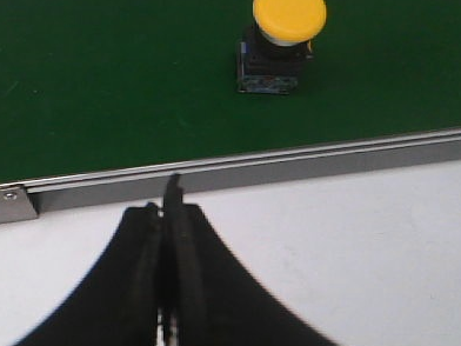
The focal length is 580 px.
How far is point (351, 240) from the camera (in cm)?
39.7
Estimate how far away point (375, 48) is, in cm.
37.9
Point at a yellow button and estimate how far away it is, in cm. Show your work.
Pixel: (289, 8)
Opposite edges: (253, 12), (326, 12)
Apparent span = 326 − 253 = 73 px
Actual span ≈ 3.8 cm
Distance from the camera = focal length × actual span ÷ apparent span = 580 × 3.8 ÷ 73 = 30.2 cm
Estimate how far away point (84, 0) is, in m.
0.386
